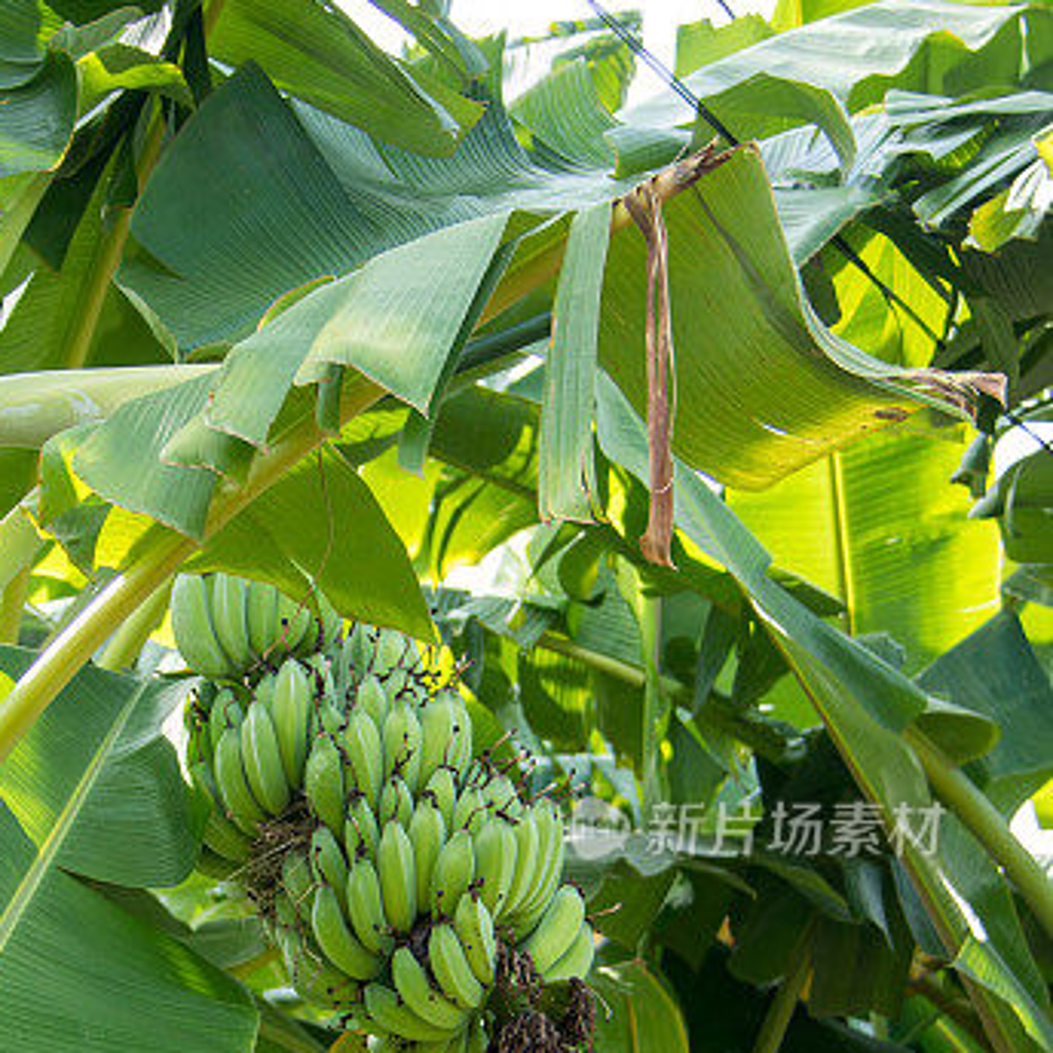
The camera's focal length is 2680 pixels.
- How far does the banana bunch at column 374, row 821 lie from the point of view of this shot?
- The banana bunch at column 374, row 821 sits about 317.4 cm away.
